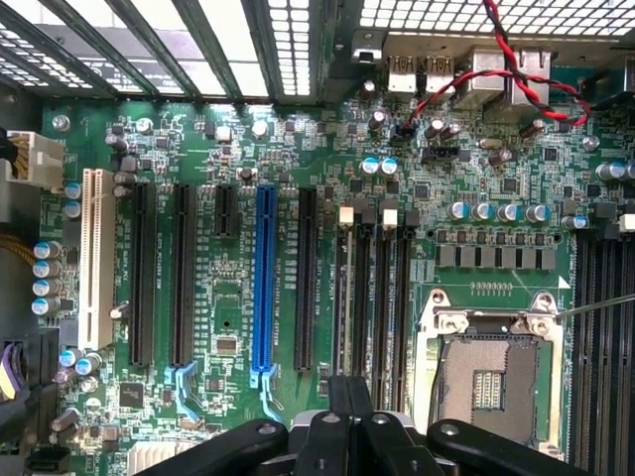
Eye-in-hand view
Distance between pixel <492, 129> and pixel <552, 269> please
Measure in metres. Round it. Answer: 0.08 metres
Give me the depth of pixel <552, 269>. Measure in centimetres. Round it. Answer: 19 centimetres
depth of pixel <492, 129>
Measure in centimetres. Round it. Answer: 20 centimetres
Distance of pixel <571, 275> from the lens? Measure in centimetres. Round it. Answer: 20 centimetres
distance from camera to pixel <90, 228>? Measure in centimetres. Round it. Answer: 18 centimetres
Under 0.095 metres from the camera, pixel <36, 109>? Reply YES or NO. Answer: NO
